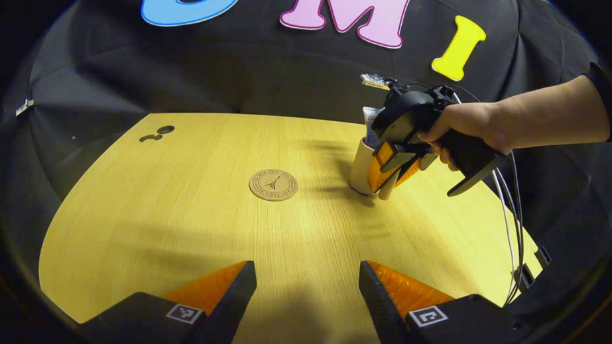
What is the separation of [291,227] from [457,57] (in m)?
0.770

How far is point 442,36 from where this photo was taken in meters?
0.423

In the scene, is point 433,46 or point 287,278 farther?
point 433,46

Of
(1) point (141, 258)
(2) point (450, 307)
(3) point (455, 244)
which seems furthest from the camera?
(3) point (455, 244)

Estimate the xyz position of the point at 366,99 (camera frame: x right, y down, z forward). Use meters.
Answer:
(0.184, -0.253, 0.599)

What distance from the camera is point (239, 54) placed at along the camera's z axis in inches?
17.75

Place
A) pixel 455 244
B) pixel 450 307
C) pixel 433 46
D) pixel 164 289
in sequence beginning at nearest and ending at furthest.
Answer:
pixel 450 307 → pixel 164 289 → pixel 455 244 → pixel 433 46

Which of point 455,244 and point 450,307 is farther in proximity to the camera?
point 455,244

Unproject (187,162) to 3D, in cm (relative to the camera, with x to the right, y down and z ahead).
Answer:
(-24.8, -2.2, 39.3)

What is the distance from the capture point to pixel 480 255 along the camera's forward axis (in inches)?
11.52

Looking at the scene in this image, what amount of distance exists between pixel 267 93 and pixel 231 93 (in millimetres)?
104

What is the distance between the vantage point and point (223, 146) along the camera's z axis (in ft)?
1.507

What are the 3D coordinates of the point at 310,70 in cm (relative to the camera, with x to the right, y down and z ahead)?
(1.1, -31.3, 51.6)

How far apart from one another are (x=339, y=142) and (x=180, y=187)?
0.404m

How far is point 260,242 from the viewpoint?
28.1 cm

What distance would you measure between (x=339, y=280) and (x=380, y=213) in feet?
0.545

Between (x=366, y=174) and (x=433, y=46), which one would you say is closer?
(x=366, y=174)

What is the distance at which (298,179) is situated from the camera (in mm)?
407

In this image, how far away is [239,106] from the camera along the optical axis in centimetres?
57.8

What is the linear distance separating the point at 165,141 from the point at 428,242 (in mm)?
626

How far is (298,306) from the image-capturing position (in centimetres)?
20.8

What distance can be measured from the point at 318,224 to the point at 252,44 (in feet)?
1.637

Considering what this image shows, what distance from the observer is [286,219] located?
0.324 m
